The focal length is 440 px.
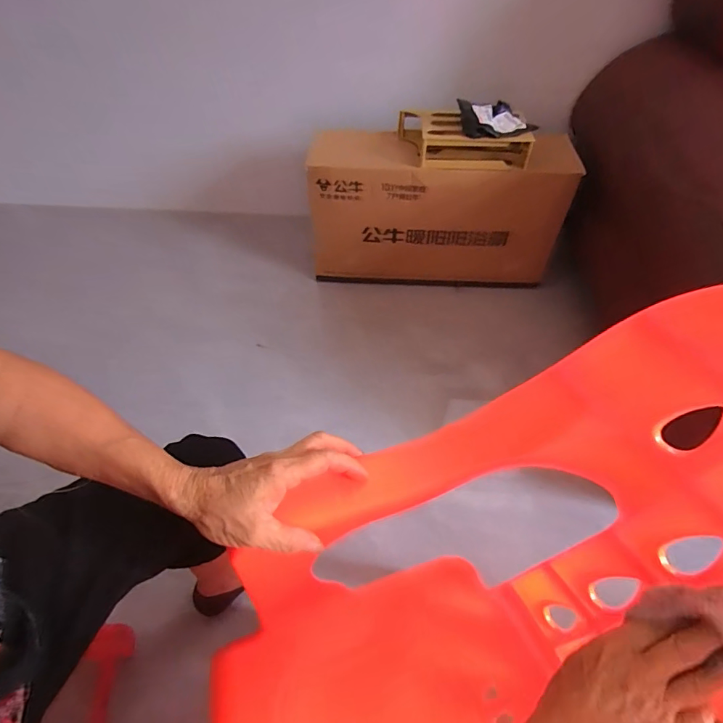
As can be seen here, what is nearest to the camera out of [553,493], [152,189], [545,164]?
[553,493]

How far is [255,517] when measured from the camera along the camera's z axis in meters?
0.323

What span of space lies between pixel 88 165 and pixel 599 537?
179.1cm

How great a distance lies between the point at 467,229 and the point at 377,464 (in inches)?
34.27

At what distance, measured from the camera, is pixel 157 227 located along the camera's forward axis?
145.5 centimetres

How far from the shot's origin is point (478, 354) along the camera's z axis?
1.141m

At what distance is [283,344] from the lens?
1140 millimetres

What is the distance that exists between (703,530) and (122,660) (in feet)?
2.706

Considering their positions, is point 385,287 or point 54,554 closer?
point 54,554

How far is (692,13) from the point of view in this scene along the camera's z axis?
2.947ft

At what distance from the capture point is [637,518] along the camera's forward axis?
1.187 feet

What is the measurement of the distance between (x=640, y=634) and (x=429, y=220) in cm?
94.6

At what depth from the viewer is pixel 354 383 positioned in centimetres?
111.2

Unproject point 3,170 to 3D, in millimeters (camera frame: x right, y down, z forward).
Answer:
(-1220, -652, 1492)

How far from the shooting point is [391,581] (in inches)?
19.50

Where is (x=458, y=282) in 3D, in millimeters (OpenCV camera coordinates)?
(275, -225, 1242)

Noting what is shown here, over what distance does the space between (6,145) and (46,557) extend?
1589 mm

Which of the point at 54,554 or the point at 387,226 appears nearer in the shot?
the point at 54,554

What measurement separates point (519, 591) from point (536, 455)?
18.6 centimetres

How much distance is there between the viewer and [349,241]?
1.157 meters

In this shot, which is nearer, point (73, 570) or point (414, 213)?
point (73, 570)

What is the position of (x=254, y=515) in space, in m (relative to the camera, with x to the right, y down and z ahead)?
(-0.079, 0.113, 0.323)

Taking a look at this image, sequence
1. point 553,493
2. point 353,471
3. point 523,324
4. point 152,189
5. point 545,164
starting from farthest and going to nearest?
point 152,189
point 523,324
point 545,164
point 553,493
point 353,471
